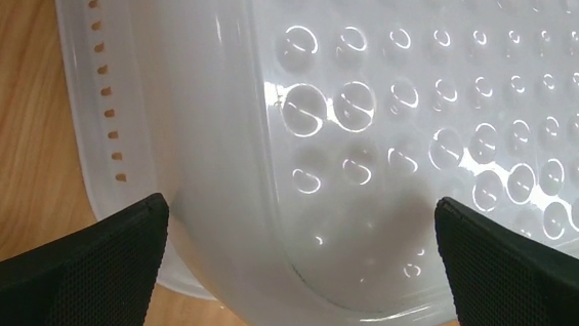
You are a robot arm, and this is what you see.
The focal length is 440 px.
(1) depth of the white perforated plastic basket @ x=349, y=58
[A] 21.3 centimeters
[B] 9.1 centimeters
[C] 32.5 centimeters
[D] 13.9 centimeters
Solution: [D] 13.9 centimeters
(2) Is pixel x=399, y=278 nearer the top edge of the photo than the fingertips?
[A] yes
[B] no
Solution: [B] no
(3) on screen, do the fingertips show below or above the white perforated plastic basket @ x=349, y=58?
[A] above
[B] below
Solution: [B] below
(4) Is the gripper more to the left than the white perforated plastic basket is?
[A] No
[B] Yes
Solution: [B] Yes
